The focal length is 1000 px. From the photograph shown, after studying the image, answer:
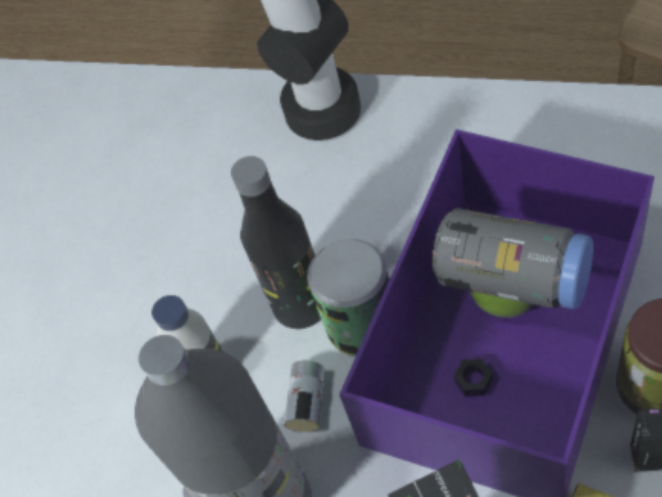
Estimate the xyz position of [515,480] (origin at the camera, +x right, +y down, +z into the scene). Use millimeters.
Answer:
(162, 204, 861)

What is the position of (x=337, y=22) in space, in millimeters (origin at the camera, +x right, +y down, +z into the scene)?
(7, -238, 1061)

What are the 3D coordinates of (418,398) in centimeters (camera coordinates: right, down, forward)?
(8.4, 14.5, 96.2)

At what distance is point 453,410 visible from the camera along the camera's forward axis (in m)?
0.949

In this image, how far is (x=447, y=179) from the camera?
98.6 centimetres

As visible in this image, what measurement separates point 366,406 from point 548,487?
17.3 cm

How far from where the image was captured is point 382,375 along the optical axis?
94.9 centimetres

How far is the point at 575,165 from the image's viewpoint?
0.945 metres

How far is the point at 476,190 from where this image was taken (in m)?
1.050

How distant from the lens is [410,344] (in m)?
0.994

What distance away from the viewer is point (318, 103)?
3.694ft

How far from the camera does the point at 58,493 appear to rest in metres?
0.978

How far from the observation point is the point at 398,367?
3.226 ft
